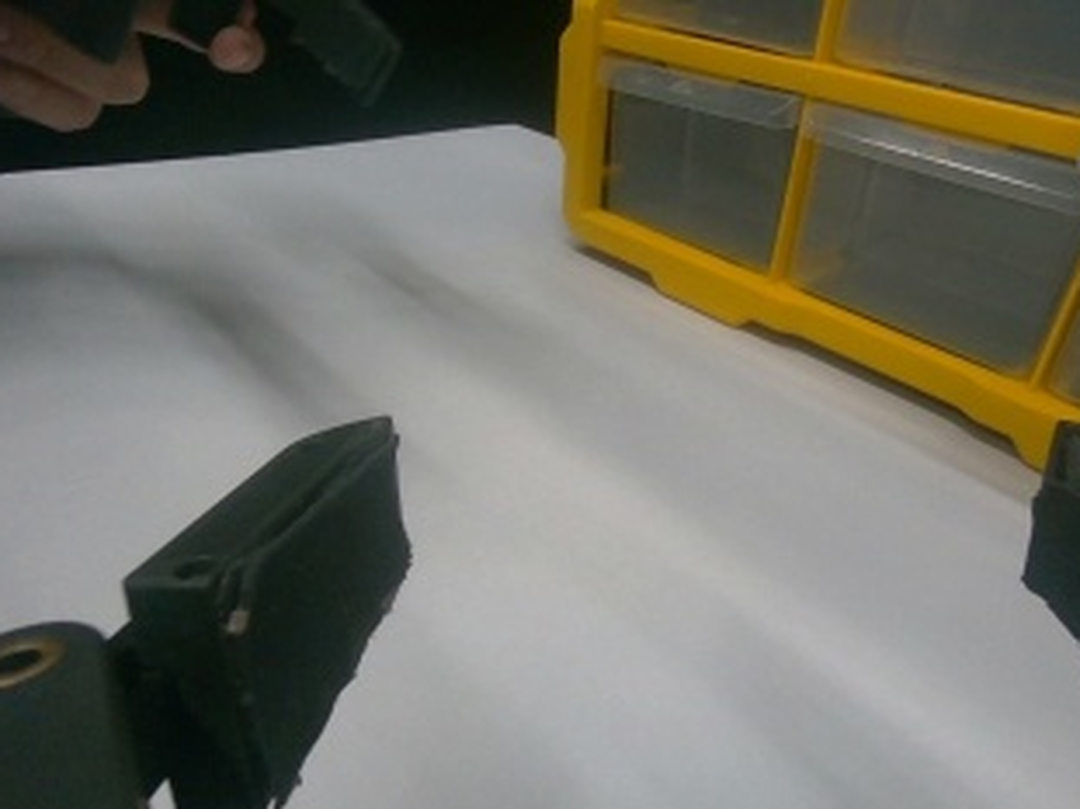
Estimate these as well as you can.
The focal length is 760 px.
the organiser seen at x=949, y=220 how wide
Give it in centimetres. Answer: Around 10.7 cm across.
